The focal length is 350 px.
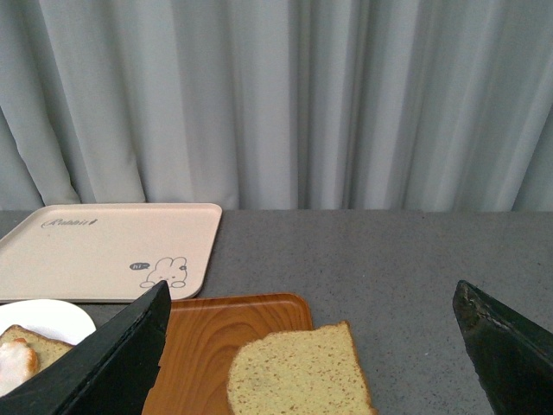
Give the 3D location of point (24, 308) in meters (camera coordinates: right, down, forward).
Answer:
(-0.325, 0.125, 0.439)

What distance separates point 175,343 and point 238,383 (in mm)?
107

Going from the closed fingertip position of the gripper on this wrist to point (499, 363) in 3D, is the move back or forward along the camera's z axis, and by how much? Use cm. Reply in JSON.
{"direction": "back", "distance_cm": 1.9}

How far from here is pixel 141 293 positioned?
497mm

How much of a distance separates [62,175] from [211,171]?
289mm

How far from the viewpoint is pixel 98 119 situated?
0.59 meters

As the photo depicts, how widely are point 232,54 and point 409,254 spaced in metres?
0.45

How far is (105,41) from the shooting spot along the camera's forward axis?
54.5 cm

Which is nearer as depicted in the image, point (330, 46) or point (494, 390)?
point (494, 390)

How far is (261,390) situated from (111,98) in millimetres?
518

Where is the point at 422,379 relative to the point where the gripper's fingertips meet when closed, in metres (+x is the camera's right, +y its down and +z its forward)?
(0.153, 0.163, 0.278)

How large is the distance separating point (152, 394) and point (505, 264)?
0.55m

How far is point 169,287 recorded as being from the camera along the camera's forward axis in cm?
50.6

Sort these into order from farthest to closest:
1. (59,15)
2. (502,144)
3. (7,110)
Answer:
(502,144)
(7,110)
(59,15)

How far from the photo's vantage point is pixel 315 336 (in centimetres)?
39.3

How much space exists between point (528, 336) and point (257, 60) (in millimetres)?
575

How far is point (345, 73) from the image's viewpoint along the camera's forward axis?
584 millimetres

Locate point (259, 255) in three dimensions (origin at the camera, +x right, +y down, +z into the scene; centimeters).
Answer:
(-2.9, 7.4, 57.7)

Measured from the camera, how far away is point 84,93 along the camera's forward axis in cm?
56.7

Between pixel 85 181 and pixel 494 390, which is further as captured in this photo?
pixel 85 181

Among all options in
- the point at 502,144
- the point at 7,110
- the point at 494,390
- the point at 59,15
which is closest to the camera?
the point at 494,390

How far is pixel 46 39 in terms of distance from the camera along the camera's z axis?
21.60 inches

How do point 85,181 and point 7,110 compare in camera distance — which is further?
point 85,181

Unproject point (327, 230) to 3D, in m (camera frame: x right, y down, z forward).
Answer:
(0.095, 0.035, 0.644)

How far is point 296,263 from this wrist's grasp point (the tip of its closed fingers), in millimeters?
462

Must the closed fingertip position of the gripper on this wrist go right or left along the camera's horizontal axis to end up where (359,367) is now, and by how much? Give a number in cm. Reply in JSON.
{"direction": "right", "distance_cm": 7.7}

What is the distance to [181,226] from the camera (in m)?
0.65
